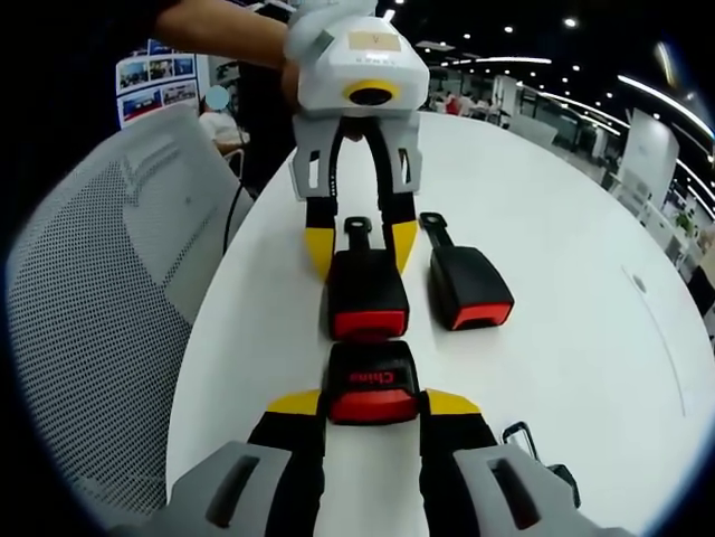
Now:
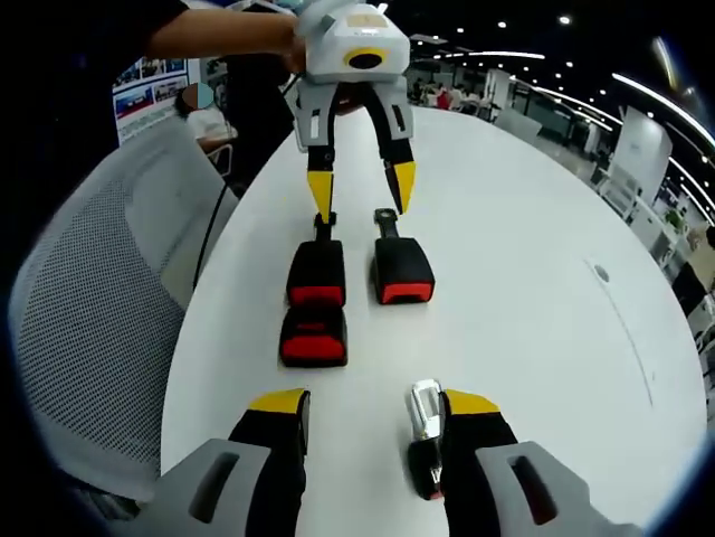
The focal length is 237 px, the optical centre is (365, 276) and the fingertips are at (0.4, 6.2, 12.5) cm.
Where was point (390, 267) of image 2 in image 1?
[460, 285]
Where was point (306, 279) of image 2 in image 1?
[350, 301]
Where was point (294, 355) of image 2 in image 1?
[357, 417]
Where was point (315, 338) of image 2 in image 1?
[383, 394]
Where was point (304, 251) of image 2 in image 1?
[341, 264]
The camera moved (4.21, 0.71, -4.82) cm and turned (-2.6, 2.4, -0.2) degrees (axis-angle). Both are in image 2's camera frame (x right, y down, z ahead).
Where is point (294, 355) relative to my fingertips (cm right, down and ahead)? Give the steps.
In image 1: (357, 417)
Lens distortion: too large to triangulate
Depth ≈ 16.8 cm
Right of the camera ≈ -5.4 cm
Down from the camera ≈ 6.0 cm
Offset = (right, down, depth) - fingertips = (-5.4, 6.0, 16.8) - (0.4, 6.2, 12.5) = (-5.8, -0.2, 4.3) cm
Is that point where the fingertips would close? no
